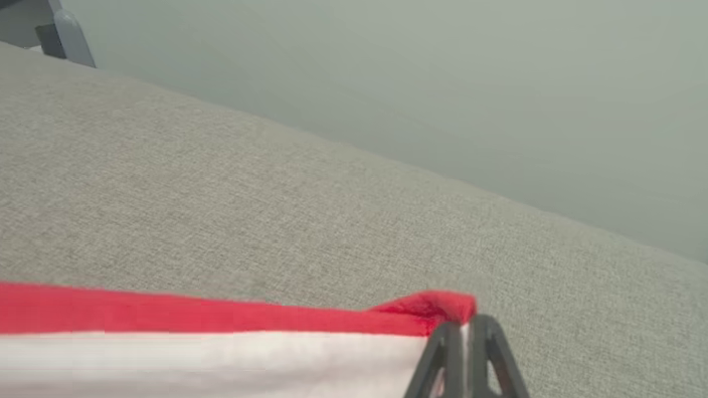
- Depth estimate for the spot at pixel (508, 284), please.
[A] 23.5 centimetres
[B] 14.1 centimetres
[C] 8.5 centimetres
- [A]
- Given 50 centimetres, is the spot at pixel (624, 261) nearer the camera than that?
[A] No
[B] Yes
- [B]
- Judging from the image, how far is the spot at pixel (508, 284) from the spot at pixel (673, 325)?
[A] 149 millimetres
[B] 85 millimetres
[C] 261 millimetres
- [B]
